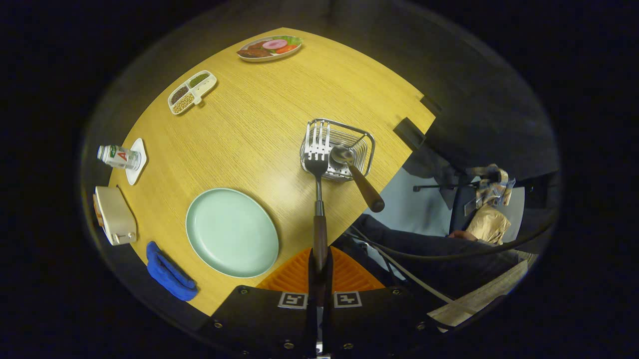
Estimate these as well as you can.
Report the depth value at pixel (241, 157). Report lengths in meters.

0.285 metres

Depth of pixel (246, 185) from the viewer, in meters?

0.284 metres

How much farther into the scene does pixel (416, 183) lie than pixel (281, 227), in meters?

0.886 metres

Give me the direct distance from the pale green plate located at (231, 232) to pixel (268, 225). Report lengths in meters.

0.079 metres

